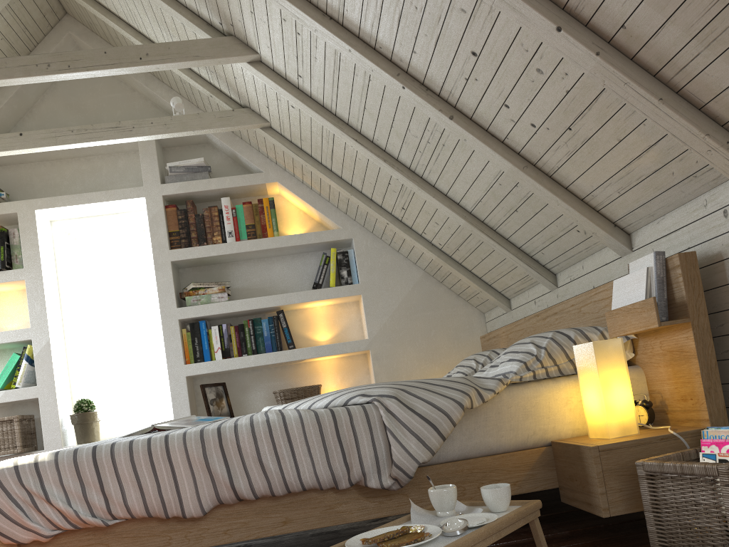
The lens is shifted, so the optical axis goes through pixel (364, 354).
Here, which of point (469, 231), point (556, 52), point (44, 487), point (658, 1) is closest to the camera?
point (658, 1)

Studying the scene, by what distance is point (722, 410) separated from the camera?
1536mm

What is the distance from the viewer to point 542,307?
2.75 metres

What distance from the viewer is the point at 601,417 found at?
160 cm

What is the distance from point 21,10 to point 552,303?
312 cm

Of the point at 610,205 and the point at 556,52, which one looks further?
the point at 610,205

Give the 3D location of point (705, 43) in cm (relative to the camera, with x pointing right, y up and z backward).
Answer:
(66, 60, -121)

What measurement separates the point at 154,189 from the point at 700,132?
2.94 meters

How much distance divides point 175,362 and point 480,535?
8.66 ft

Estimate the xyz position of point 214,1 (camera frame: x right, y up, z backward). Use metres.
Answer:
(-0.56, 1.31, -2.33)

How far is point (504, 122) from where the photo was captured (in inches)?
73.0

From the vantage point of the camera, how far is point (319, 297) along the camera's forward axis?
3568 mm

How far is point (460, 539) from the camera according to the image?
3.74ft

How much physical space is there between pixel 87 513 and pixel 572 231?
1745 mm

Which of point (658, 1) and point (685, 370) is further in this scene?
point (685, 370)

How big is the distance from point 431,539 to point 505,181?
142cm

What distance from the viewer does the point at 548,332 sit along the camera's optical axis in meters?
2.00

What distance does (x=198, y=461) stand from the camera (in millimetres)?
1611

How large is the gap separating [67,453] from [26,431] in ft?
7.02

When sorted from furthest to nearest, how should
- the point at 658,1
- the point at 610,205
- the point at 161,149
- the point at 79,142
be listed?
the point at 161,149 → the point at 79,142 → the point at 610,205 → the point at 658,1

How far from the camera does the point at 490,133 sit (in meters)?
1.95

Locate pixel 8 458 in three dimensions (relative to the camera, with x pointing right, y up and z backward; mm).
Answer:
(-1910, -554, -3357)

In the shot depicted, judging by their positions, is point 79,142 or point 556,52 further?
point 79,142
